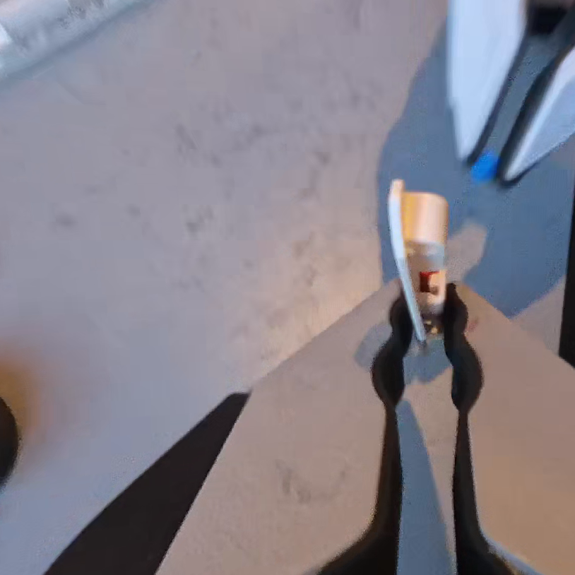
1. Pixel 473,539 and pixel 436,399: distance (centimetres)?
13.7 centimetres
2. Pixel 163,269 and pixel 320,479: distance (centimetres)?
15.2 centimetres
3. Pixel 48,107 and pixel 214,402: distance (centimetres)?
12.7 centimetres
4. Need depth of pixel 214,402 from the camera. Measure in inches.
7.9 inches
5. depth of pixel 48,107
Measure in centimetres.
24.6 centimetres
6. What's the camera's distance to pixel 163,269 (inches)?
8.7 inches
